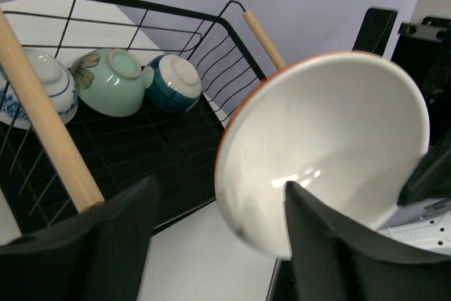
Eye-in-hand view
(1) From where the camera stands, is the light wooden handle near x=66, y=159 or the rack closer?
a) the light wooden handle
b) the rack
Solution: a) the light wooden handle
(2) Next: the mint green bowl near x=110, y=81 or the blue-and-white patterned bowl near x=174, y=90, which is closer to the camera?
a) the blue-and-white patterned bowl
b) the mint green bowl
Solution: b) the mint green bowl
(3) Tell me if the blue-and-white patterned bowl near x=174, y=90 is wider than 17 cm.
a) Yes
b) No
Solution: b) No
